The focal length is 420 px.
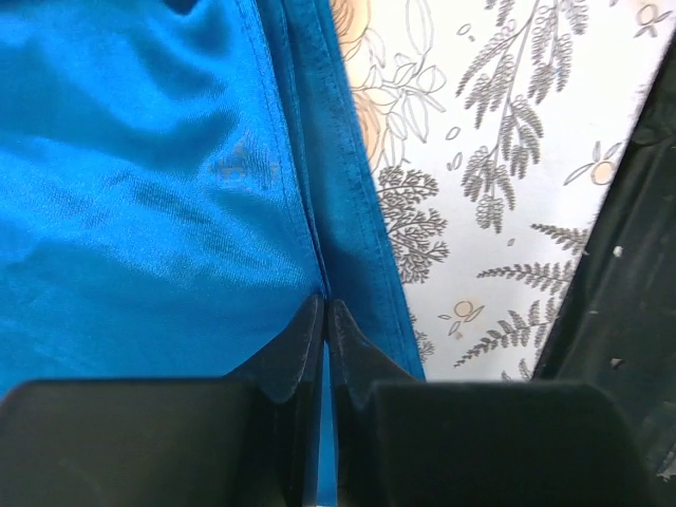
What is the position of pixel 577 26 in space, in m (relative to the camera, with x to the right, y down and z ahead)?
(0.084, -0.078, 0.139)

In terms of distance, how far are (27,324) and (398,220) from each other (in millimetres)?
172

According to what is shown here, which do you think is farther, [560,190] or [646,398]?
[646,398]

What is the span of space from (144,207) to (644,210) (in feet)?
0.639

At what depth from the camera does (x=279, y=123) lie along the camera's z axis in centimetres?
15.0

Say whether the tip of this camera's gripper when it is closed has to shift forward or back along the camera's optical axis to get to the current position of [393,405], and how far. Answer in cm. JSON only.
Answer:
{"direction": "back", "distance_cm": 11.6}

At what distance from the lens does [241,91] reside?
147 mm

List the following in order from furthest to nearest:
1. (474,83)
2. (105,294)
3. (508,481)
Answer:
(105,294), (474,83), (508,481)

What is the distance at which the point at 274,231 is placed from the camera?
0.163m

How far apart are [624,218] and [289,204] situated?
12.9 cm

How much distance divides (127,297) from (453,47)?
0.535ft

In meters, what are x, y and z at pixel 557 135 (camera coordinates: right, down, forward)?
(0.083, -0.044, 0.150)

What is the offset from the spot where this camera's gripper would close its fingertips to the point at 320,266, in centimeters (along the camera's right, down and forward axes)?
(-0.2, -1.4, 1.7)

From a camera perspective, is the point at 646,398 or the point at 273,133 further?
the point at 646,398

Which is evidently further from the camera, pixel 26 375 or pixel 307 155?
pixel 26 375

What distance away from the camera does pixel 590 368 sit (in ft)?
0.589

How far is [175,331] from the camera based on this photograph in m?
0.183

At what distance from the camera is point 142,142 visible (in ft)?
0.513

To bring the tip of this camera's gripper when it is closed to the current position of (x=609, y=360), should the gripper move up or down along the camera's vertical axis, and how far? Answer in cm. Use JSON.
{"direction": "down", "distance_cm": 2.7}

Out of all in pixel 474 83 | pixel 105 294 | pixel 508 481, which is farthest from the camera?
pixel 105 294

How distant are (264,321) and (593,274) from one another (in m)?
0.137

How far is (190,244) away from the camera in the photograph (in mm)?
168

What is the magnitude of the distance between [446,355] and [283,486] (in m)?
0.135

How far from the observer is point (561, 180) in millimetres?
155

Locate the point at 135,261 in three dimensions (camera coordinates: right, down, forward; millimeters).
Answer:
(-81, 2, 172)

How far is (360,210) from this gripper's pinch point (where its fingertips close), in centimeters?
4.0

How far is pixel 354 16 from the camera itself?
0.143 metres
